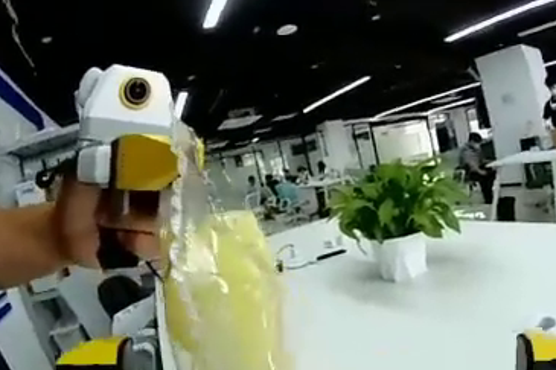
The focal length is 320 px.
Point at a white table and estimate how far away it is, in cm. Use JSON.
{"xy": [476, 344], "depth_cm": 46.8}
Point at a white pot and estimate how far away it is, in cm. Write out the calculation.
Pixel: (401, 258)
Edges: (378, 264), (426, 254)
Size in the image = sqrt((426 - 378)^2 + (264 - 254)^2) = 49 px
Actual size ≈ 13.3 cm
Depth = focal length * actual size / size in the image = 320 * 13.3 / 49 = 86.9 cm
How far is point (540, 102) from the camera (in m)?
4.360
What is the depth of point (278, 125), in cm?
590.9
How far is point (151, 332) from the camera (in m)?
1.097
